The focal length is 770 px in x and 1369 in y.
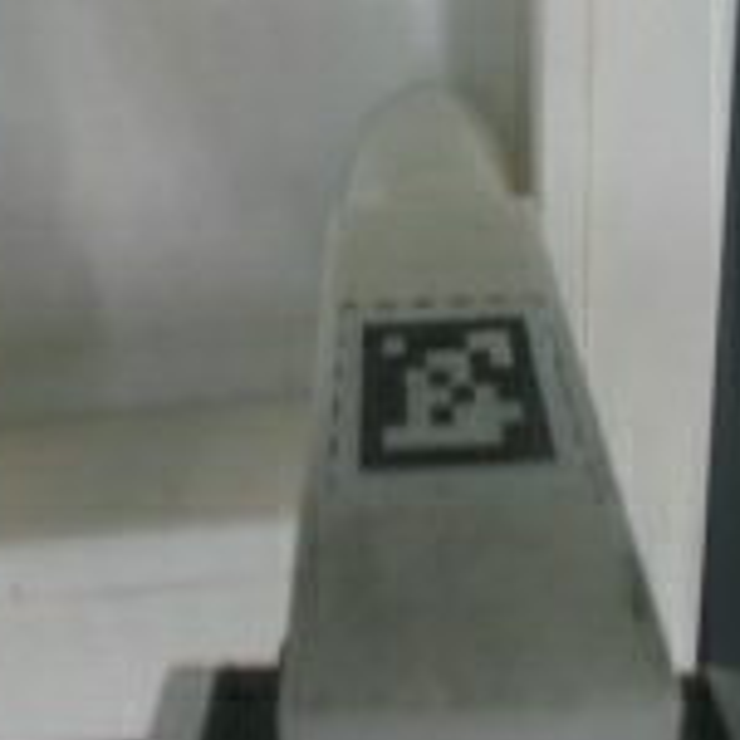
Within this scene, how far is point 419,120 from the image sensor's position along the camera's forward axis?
0.130m

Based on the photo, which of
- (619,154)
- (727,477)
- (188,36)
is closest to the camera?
(619,154)

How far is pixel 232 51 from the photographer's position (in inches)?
5.52

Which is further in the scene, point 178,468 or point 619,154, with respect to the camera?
point 178,468

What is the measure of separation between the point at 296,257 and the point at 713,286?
75 millimetres

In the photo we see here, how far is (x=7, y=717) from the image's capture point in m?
0.152

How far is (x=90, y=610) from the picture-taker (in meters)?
0.144

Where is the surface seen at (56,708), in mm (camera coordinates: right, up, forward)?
(-59, -36, 151)

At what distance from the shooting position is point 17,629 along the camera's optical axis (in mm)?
147

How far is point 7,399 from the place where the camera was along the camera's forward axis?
0.163 m

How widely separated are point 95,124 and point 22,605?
0.051m

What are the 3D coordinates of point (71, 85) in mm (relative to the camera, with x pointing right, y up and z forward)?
(-55, 30, 144)

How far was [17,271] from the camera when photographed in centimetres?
15.5

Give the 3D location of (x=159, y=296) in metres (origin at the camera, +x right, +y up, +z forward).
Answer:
(-0.041, 0.008, 0.154)

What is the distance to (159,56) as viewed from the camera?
0.464 feet

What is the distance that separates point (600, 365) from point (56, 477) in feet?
0.334

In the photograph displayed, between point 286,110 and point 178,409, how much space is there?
0.140 ft

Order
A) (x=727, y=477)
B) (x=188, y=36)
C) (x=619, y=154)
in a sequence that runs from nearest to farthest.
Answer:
(x=619, y=154) < (x=188, y=36) < (x=727, y=477)

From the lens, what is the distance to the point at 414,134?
5.02 inches

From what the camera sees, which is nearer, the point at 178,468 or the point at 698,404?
the point at 698,404

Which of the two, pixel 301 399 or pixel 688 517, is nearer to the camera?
pixel 688 517

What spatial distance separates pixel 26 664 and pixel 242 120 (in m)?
0.069

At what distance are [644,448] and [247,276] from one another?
7.6cm
